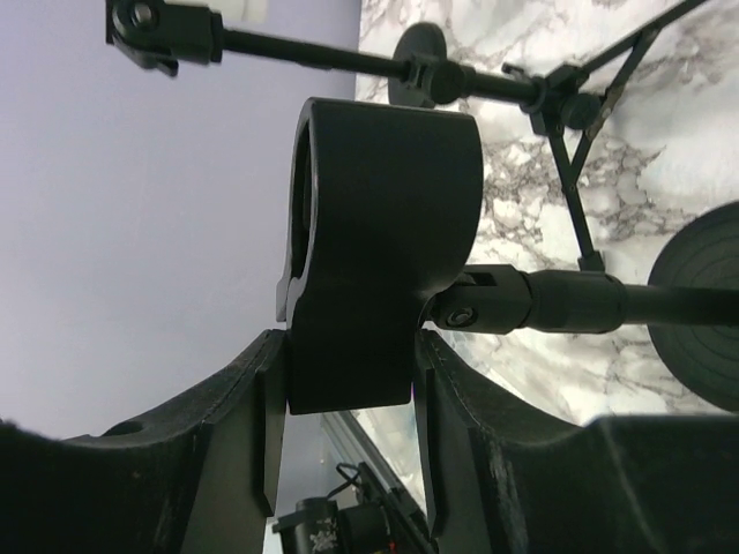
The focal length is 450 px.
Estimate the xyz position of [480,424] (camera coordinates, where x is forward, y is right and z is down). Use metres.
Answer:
(0.071, 0.017, 0.023)

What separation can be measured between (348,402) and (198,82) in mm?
650

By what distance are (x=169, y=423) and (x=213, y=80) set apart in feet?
2.263

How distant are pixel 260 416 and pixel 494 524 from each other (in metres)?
0.061

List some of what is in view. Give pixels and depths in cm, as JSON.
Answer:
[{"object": "empty black clip", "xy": [381, 241], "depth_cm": 11.4}]

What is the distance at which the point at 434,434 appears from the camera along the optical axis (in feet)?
0.350

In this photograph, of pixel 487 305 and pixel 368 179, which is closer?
pixel 368 179

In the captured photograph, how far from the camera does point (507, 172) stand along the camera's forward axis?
0.394 m

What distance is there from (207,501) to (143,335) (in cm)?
71.2

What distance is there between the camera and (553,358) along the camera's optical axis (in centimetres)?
35.1

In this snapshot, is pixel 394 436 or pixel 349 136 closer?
pixel 349 136

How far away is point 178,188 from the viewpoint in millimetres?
672

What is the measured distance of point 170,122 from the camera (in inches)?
25.48

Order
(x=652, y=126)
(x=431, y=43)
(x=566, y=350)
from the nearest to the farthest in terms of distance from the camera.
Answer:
(x=652, y=126)
(x=566, y=350)
(x=431, y=43)

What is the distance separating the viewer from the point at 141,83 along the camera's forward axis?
62.2cm

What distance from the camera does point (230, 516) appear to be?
0.084m

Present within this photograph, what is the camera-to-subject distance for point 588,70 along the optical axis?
25.6 cm

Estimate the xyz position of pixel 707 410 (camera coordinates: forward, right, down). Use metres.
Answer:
(0.251, 0.187, 0.073)
